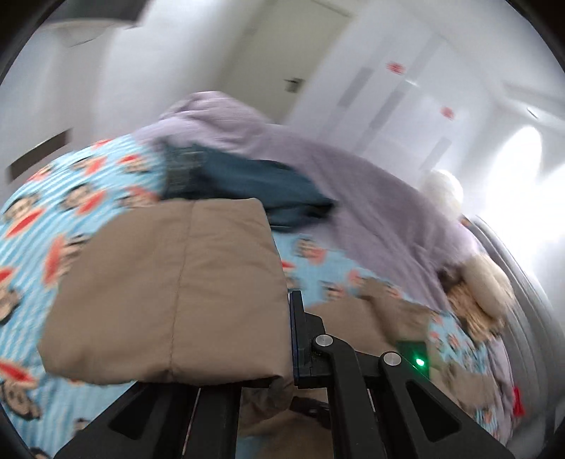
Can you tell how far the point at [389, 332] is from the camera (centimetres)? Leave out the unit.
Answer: 35.6
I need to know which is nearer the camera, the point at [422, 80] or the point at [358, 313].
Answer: point at [358, 313]
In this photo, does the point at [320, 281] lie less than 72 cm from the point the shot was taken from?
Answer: Yes
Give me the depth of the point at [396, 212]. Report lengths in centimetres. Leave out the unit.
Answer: 90.0
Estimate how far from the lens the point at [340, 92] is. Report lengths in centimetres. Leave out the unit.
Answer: 166.0
